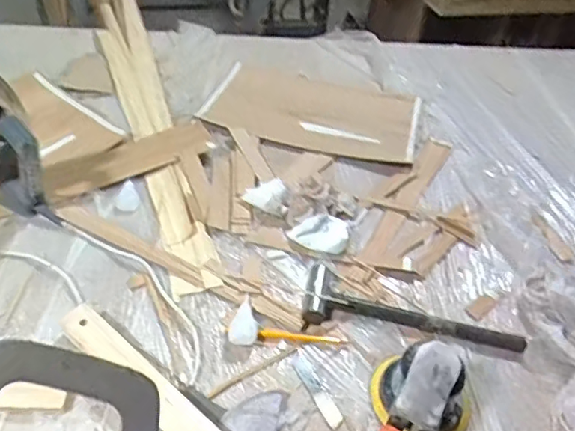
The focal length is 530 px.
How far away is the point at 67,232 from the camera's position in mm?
803

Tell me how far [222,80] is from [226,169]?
317 mm

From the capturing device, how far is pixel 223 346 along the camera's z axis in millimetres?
672

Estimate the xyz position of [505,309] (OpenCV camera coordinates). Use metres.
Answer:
(0.307, 0.132, 0.749)

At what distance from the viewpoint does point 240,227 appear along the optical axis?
2.776 feet

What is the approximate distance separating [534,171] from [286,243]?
0.526m

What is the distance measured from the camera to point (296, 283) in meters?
0.758

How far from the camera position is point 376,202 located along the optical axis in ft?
3.019

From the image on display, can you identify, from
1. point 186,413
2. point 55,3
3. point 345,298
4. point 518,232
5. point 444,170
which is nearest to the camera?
point 186,413

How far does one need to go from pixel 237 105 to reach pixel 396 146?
1.161ft

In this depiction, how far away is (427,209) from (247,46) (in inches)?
28.26

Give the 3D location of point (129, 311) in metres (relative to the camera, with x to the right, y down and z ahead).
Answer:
(-0.209, 0.127, 0.704)

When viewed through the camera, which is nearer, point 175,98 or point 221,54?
point 175,98

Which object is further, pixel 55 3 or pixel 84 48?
pixel 55 3

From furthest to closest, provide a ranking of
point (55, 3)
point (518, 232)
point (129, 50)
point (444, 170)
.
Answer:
point (55, 3) → point (129, 50) → point (444, 170) → point (518, 232)

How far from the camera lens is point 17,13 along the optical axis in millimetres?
1957

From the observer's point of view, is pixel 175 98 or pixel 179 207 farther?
pixel 175 98

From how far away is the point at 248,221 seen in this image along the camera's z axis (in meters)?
0.856

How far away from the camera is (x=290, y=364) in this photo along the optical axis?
26.18 inches

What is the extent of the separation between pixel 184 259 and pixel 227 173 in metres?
0.219

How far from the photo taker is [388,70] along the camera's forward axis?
1.362 metres

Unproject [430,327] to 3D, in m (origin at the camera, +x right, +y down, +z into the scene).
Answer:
(0.190, 0.149, 0.710)

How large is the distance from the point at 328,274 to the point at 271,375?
180 millimetres
